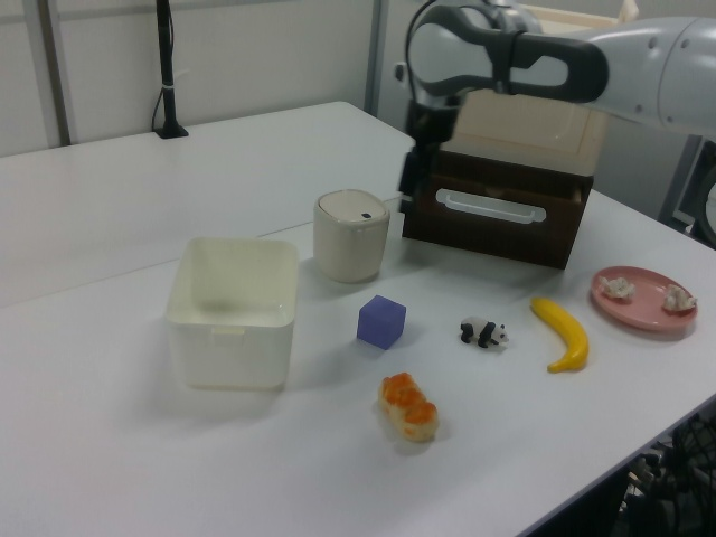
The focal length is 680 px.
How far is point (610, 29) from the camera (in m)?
0.696
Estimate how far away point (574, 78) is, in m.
0.695
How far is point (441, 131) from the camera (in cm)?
97.8
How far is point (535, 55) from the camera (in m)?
0.715
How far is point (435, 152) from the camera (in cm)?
101.2
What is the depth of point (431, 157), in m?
1.012
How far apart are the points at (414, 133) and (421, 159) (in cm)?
4.6
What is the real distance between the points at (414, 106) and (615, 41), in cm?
34.3
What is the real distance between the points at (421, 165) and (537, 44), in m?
0.291
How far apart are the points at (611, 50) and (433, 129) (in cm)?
33.0
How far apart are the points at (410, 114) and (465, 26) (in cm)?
22.8
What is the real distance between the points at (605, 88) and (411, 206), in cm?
38.7
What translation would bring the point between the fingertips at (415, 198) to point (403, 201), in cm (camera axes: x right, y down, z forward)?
-2.3, 1.0, -4.6
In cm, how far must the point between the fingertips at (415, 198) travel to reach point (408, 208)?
5.7
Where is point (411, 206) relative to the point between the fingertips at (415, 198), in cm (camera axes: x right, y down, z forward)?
-1.1, 1.7, -5.5
